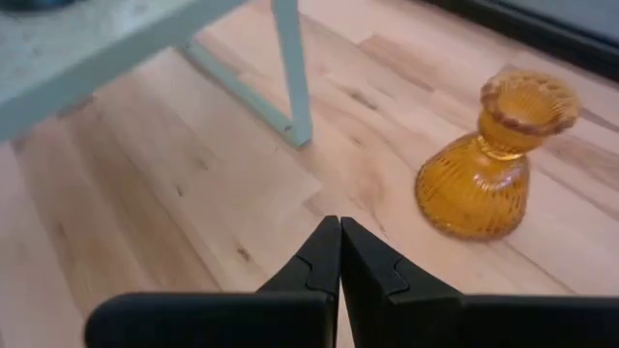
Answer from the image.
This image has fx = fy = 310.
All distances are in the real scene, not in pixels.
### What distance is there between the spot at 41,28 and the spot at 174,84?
18.6 cm

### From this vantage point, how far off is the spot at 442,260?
19.4 cm

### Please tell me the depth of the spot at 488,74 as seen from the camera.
26.9 cm

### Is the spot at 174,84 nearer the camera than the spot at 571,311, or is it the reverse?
the spot at 571,311

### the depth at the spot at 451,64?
28.0 cm

